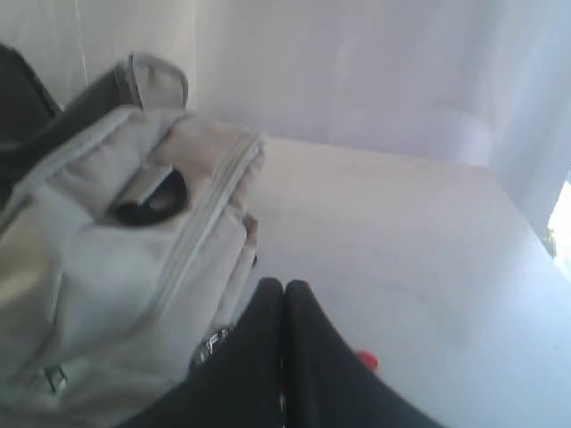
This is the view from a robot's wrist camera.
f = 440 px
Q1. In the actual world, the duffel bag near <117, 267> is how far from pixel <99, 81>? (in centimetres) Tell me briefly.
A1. I'd say 19.2 cm.

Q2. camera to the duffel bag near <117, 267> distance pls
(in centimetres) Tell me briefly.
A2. 20.3 cm or so.

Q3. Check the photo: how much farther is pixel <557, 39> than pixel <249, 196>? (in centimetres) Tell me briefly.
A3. Roughly 35.4 cm farther from the camera.

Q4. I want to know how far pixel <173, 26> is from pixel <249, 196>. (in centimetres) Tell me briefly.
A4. About 51.0 cm, straight-line.

